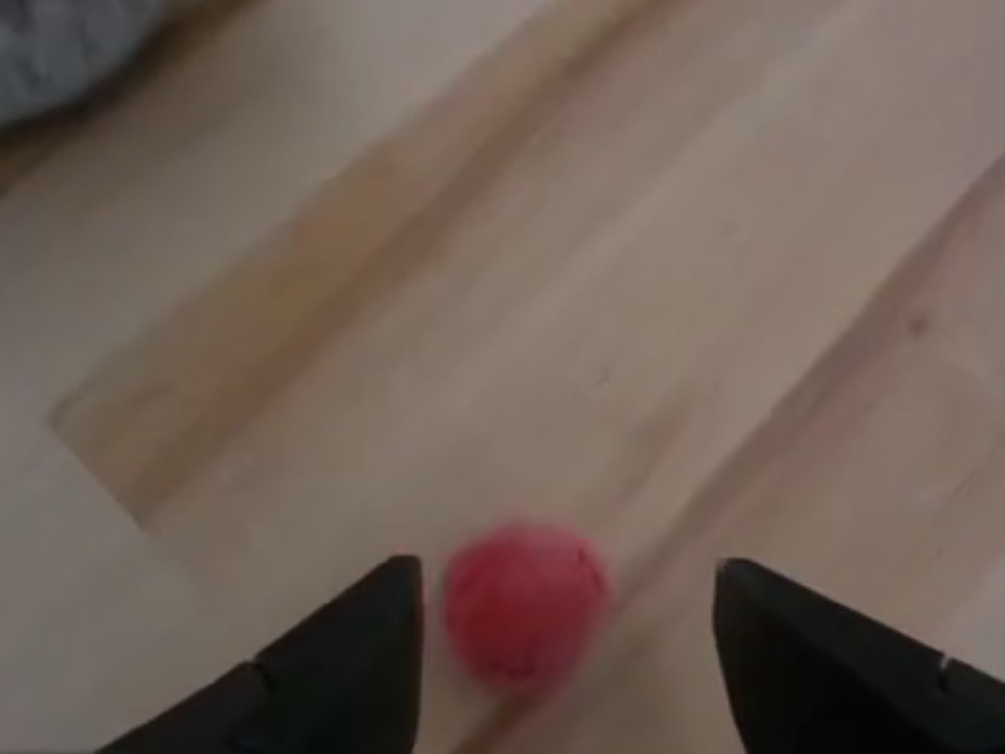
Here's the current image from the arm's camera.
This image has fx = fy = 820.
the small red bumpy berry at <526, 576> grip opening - 26 mm
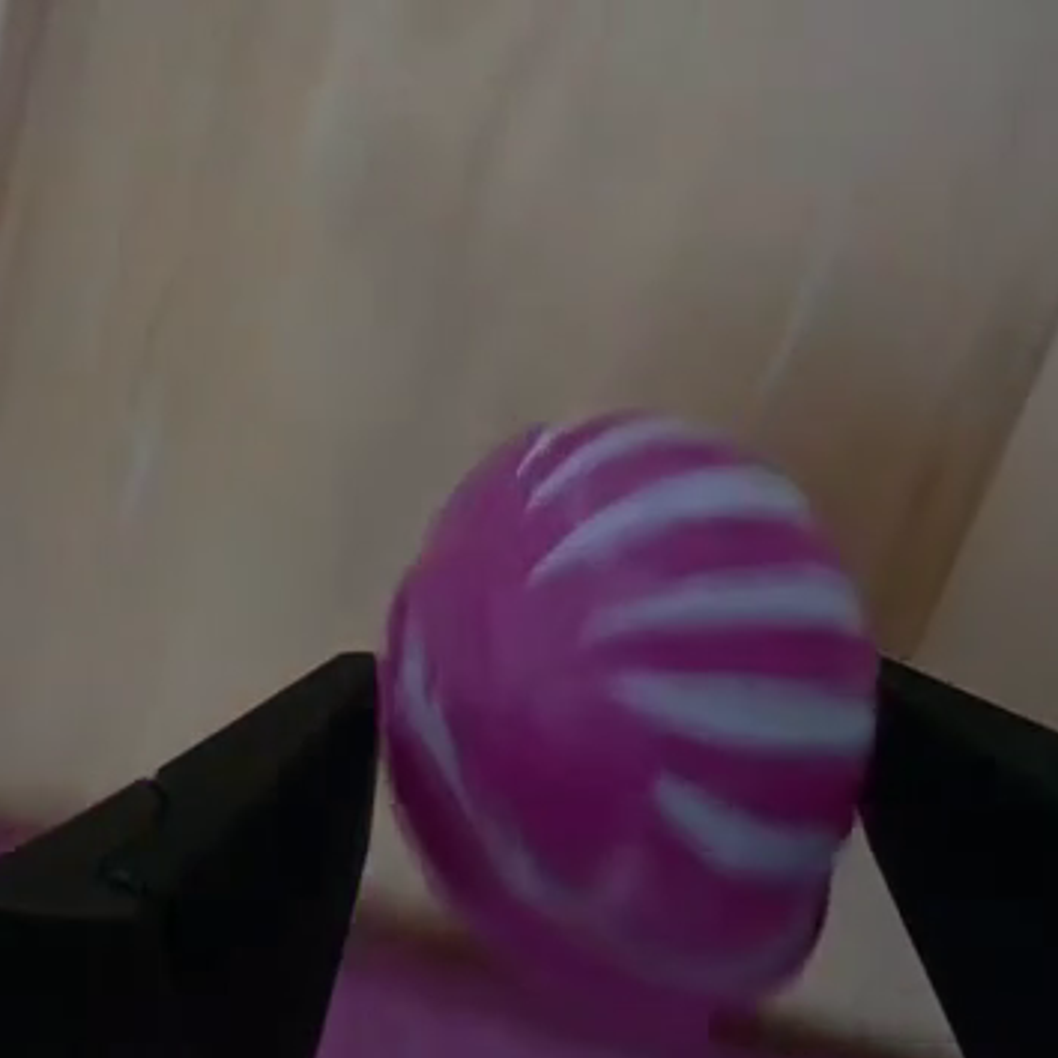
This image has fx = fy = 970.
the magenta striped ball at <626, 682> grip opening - 45 mm
